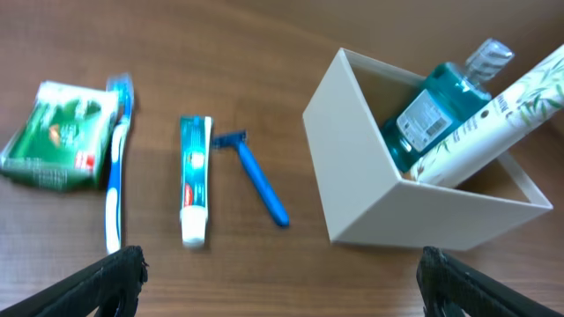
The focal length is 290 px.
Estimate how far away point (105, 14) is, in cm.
37.2
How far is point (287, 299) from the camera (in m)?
0.222
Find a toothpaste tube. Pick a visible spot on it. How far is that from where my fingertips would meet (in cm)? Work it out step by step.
Where the fingertips would meet: pixel (280, 260), depth ≈ 9.5 cm
Toothpaste tube: pixel (195, 124), depth ≈ 29.0 cm
Ahead = object depth - fingertip depth = 29.0 - 9.5 = 19.5 cm
Right of the fingertips ≈ -8.8 cm
Down from the fingertips ≈ -6.9 cm
Distance = √(ahead² + right² + down²) = √(19.5² + (-8.8)² + (-6.9)²) = 22.5 cm
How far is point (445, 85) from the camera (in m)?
0.322
